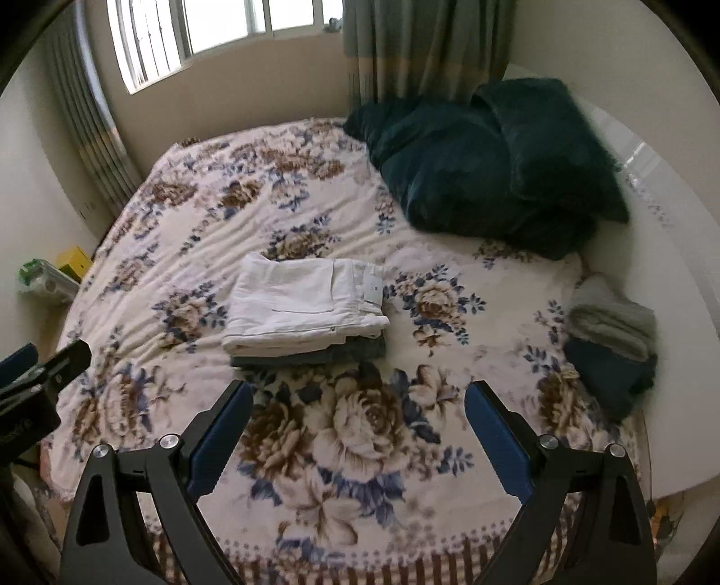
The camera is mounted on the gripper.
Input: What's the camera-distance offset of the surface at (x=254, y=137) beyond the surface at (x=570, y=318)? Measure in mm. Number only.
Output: 559
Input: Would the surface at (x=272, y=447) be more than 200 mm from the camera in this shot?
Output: Yep
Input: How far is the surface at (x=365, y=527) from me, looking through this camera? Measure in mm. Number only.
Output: 343
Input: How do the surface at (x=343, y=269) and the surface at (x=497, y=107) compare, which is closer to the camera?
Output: surface at (x=343, y=269)
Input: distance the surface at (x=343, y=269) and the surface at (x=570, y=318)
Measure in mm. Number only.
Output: 550
